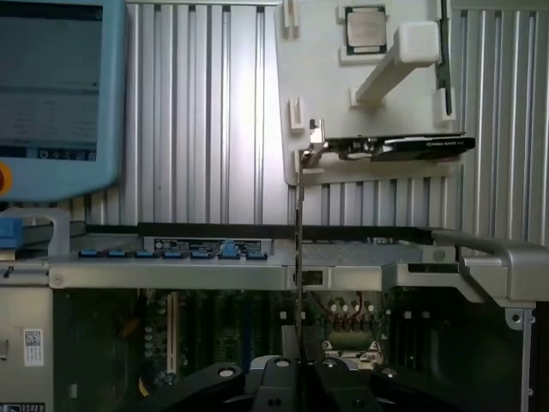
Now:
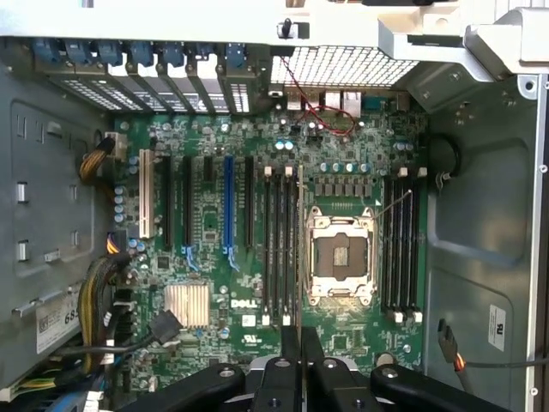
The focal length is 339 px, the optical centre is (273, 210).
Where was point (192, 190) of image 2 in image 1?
[214, 327]
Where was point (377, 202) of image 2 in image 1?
[384, 336]
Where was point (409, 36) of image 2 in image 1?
[410, 265]
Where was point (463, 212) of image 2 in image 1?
[461, 371]
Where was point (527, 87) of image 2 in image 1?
[514, 318]
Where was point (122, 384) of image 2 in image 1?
out of view
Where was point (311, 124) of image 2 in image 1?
hidden
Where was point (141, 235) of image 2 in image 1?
[169, 371]
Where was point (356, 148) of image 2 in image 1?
hidden
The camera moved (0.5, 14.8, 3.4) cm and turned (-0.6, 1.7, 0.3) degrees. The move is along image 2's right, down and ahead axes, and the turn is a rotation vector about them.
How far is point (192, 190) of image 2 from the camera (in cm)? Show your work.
Match in image 1: (214, 327)
Lens distortion: small
Corrected for the turn = (214, 327) rotated by (0.6, -1.7, -0.3) degrees = (204, 324)
Disparity in y = 324 - 190 = 134 px
Pixels from centre = 324 - 210 = 114 px
Depth = (focal length · move down - pixels from centre · move ahead) / disparity = (339 · 14.8 - 114 · 3.4) / 134 = (5017.2 - 387.6) / 134 = 4629.6 / 134 = 34.5 cm
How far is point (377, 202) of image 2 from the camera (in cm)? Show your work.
Match in image 1: (384, 336)
Lens distortion: small
Corrected for the turn = (384, 336) rotated by (0.6, -1.7, -0.3) degrees = (373, 330)
Disparity in y = 330 - 202 = 128 px
Pixels from centre = 330 - 210 = 120 px
Depth = (focal length · move down - pixels from centre · move ahead) / disparity = (339 · 14.8 - 120 · 3.4) / 128 = (5017.2 - 408) / 128 = 4609.2 / 128 = 36.0 cm
